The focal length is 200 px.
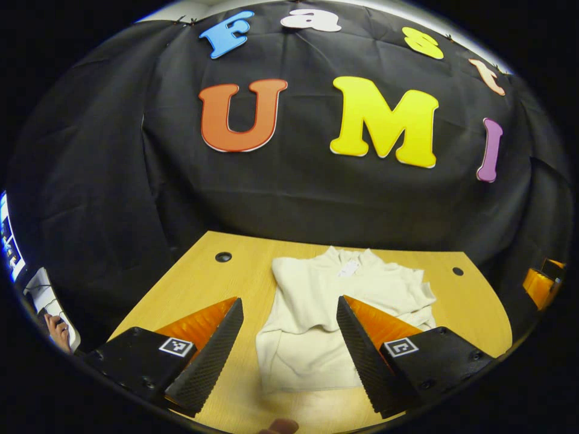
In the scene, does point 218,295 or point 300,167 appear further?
point 300,167

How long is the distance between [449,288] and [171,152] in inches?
41.55

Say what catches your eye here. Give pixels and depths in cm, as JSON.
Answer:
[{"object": "wooden tabletop", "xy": [193, 284], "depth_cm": 42.4}, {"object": "lighter panel", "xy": [302, 361], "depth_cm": 26.0}, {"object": "black cloth wall", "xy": [297, 192], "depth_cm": 59.2}]

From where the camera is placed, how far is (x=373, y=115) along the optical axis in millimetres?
448

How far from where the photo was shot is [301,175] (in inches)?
22.44

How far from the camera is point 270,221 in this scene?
642 millimetres

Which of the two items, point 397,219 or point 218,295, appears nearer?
point 218,295

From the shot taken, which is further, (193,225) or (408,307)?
(193,225)

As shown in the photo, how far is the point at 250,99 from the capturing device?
48.6 cm

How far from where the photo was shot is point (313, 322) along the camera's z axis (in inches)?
12.70

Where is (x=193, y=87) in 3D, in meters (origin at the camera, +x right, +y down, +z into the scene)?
(-0.326, -0.493, 0.444)

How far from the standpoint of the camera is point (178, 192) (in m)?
0.627

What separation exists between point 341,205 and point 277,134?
0.314 metres

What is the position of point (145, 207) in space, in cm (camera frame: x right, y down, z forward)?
(-56.7, -4.7, 60.1)

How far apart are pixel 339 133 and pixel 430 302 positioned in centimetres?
59.2

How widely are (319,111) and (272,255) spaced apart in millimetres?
519

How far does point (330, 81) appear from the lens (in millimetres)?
429

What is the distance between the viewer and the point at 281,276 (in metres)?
0.428
